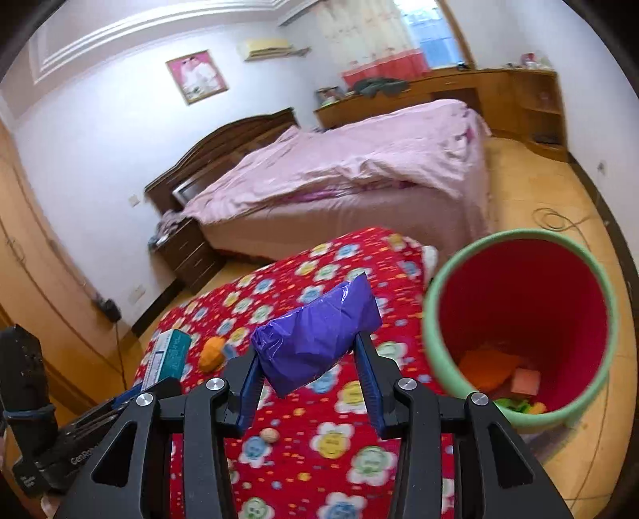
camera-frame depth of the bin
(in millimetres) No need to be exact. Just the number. 221
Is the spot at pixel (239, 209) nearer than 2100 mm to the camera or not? Yes.
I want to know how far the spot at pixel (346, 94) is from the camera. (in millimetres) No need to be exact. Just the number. 2840
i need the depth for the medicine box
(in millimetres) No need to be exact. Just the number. 163
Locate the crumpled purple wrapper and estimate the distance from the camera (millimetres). (315, 339), 102 mm
